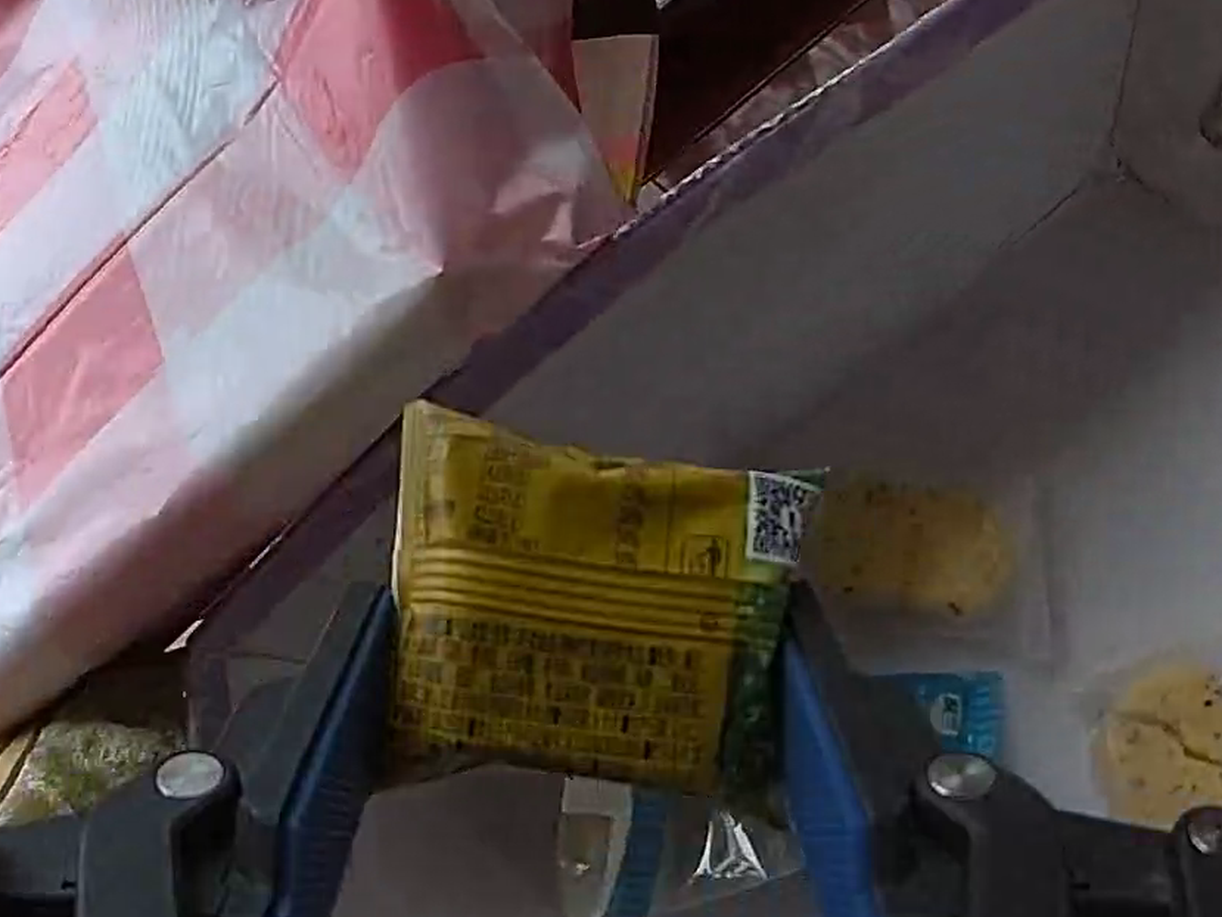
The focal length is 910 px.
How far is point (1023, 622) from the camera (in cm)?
22.0
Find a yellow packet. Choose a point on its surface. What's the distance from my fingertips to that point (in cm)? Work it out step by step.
Where the fingertips would meet: at (587, 620), depth ≈ 12.9 cm
Yellow packet: at (593, 614), depth ≈ 10.4 cm
Forward = object depth - fingertip depth = 10.4 - 12.9 = -2.5 cm
Right of the fingertips ≈ 0.0 cm
Down from the fingertips ≈ -0.8 cm
Distance = sqrt(forward^2 + right^2 + down^2) = sqrt((-2.5)^2 + 0.0^2 + (-0.8)^2) = 2.6 cm
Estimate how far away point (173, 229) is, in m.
0.202
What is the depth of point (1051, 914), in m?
0.056
